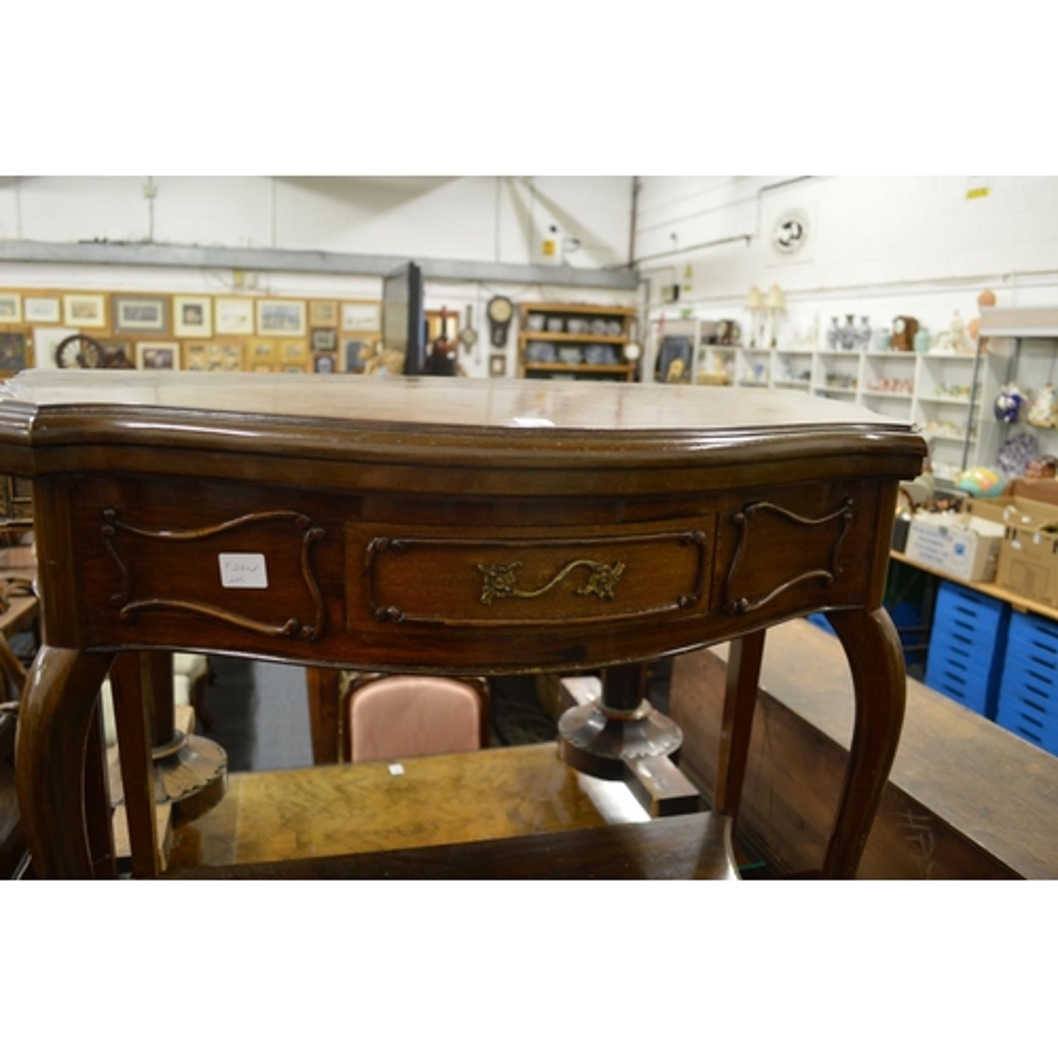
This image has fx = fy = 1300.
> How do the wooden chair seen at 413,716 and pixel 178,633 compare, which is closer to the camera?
pixel 178,633
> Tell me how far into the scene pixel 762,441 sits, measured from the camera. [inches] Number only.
95.8
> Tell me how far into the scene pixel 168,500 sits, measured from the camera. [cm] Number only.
238.0
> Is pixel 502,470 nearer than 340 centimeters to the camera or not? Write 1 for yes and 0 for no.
1
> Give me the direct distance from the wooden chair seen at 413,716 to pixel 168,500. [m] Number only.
1.758
